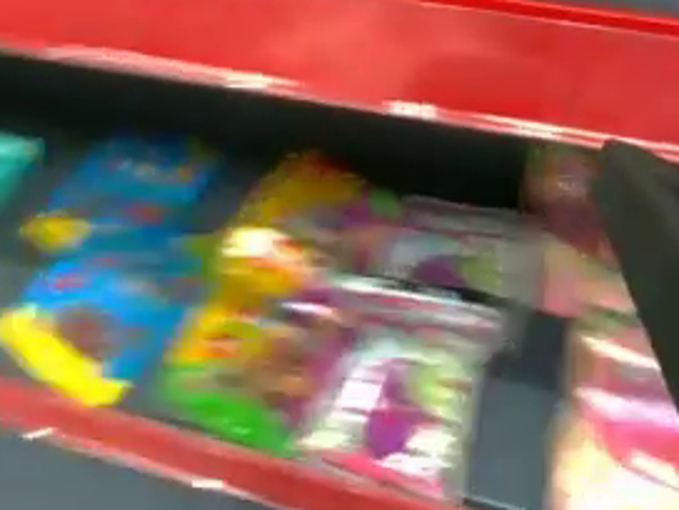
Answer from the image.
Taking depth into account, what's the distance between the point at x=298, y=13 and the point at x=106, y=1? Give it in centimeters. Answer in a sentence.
The point at x=298, y=13 and the point at x=106, y=1 are 6.4 cm apart.

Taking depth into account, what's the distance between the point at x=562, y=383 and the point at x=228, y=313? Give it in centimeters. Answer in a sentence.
The point at x=562, y=383 and the point at x=228, y=313 are 24.4 cm apart.

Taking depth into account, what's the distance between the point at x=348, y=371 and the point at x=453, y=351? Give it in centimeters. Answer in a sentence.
The point at x=348, y=371 and the point at x=453, y=351 are 7.4 cm apart.

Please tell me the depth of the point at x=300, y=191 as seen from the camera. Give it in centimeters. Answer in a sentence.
The depth of the point at x=300, y=191 is 69.0 cm.

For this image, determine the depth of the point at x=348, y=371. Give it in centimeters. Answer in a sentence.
From the viewpoint of this photo, the point at x=348, y=371 is 59.8 cm away.

